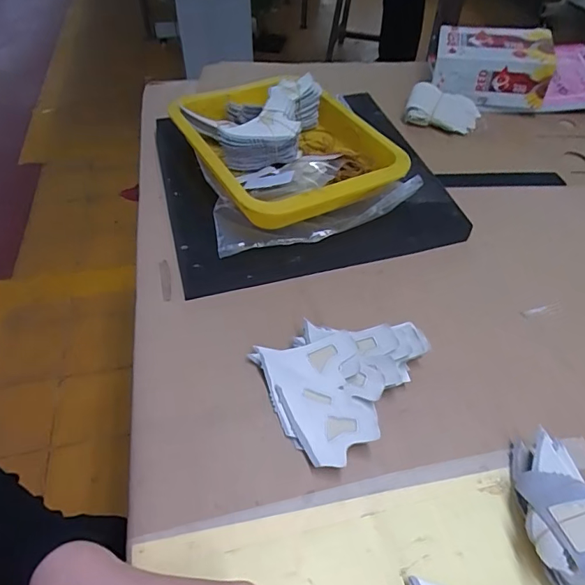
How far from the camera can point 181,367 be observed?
40.1 cm

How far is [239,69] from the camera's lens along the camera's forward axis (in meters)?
0.748

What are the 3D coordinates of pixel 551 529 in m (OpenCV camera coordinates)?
(0.158, 0.144, 0.283)

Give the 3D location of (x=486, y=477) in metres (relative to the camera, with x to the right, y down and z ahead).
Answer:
(0.142, 0.136, 0.341)

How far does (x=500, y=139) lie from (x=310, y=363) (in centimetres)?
43.0

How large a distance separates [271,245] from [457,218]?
0.202 meters

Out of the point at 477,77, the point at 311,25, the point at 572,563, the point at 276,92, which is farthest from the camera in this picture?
the point at 311,25

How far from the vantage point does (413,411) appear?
1.226 ft

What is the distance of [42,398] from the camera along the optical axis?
1146mm

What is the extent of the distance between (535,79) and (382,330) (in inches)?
18.14

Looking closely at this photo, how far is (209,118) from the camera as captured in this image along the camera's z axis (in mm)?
558

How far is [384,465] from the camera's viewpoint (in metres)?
0.344

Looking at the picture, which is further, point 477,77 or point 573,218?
point 477,77

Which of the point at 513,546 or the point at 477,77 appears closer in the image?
the point at 513,546

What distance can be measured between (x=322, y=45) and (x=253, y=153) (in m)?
1.912

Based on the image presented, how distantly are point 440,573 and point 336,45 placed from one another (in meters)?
2.137

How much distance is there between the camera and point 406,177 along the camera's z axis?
47.5 cm

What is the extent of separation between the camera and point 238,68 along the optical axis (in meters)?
0.751

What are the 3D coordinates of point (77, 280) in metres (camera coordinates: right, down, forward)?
(-0.617, -0.033, 1.333)

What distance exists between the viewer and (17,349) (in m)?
1.287

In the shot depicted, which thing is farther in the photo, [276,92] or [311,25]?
[311,25]

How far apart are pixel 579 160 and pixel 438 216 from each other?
26.0cm

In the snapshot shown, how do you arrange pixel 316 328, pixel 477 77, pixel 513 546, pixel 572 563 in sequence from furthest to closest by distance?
pixel 477 77 → pixel 316 328 → pixel 513 546 → pixel 572 563
